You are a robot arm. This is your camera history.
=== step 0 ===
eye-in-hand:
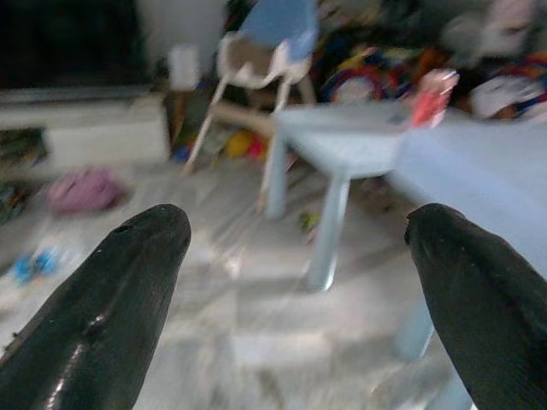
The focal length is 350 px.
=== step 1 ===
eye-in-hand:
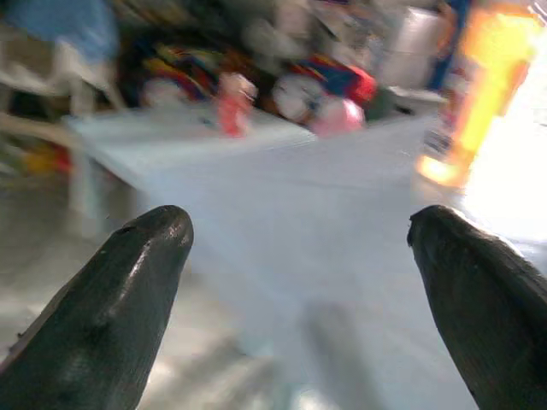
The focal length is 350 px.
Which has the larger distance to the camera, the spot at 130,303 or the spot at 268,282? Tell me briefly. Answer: It would be the spot at 268,282.
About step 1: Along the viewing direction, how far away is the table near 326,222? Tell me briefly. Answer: 0.267 metres from the camera.
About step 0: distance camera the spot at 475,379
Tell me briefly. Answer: I'd say 0.073 metres.
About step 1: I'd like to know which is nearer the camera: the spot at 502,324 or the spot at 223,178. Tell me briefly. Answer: Looks like the spot at 502,324.
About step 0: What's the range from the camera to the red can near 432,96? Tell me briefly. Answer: Roughly 1.081 metres.
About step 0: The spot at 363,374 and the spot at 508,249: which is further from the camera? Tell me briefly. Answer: I think the spot at 363,374.
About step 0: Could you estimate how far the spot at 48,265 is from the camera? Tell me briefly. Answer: I'd estimate 1.145 metres.
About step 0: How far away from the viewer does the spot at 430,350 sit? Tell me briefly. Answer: I'd estimate 0.951 metres.
